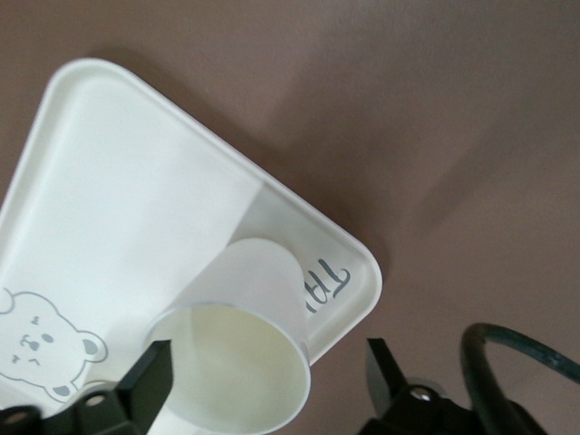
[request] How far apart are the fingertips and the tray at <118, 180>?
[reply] 5.3 in
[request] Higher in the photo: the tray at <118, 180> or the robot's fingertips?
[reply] The tray at <118, 180>
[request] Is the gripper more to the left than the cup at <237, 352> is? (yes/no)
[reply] No
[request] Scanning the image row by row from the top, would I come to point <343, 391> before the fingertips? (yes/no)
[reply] No
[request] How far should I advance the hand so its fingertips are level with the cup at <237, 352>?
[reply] 0.5 in
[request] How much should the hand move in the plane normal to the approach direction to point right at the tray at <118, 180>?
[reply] Left by 3.7 in; up by 3.0 in
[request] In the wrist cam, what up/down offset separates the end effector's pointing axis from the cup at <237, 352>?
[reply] Down by 0.4 in
